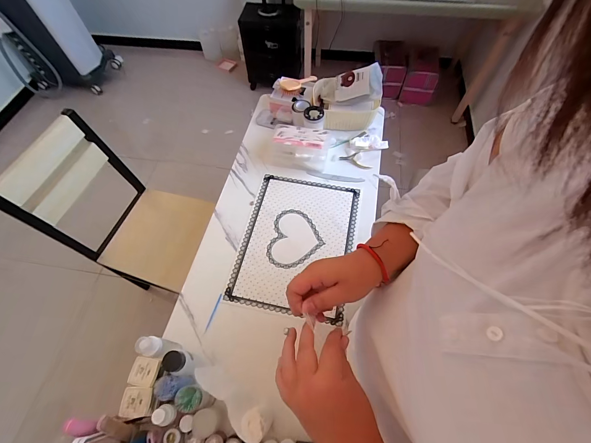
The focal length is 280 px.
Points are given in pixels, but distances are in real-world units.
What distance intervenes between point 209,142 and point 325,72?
1151 millimetres

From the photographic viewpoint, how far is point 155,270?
1.06 meters

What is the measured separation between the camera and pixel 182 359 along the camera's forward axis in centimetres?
52.8

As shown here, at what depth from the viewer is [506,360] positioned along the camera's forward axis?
0.18 m

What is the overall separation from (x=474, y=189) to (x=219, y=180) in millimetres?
1692

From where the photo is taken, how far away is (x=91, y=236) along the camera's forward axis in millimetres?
1046

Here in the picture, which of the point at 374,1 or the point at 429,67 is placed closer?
the point at 374,1

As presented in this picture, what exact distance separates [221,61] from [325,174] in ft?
7.08

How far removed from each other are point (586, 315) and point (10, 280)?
2.43 m

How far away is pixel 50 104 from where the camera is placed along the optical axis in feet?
6.82

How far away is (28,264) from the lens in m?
1.73

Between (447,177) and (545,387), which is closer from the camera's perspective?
(545,387)

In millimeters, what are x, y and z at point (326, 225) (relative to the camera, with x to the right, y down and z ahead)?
(83, 11, 766)

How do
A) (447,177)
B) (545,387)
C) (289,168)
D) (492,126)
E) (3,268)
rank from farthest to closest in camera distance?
(3,268)
(289,168)
(447,177)
(492,126)
(545,387)

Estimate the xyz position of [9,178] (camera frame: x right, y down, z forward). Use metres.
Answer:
(-0.817, -0.123, 0.809)

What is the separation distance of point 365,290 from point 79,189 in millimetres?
1071

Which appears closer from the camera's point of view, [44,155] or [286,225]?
[286,225]

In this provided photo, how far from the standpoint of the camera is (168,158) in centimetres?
214.5

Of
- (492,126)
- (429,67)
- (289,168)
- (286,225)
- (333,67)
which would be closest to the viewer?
(492,126)

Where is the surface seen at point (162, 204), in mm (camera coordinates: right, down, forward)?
(-540, -69, 1150)

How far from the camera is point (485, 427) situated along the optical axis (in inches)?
7.40

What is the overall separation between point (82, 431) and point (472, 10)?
2.06 metres

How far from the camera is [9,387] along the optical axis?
4.789ft
